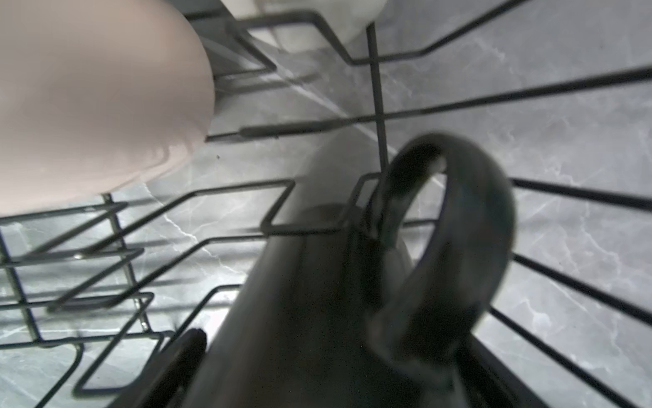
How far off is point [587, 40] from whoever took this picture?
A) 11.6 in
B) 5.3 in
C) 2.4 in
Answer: B) 5.3 in
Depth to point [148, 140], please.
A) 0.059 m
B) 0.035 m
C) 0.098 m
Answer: C) 0.098 m
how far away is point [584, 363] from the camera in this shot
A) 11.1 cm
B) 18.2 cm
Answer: B) 18.2 cm
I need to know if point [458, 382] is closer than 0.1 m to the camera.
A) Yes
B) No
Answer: A) Yes
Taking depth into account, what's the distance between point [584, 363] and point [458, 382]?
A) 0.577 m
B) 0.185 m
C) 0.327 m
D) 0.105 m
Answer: B) 0.185 m
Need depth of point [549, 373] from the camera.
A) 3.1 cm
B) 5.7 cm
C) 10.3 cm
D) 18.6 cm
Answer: D) 18.6 cm
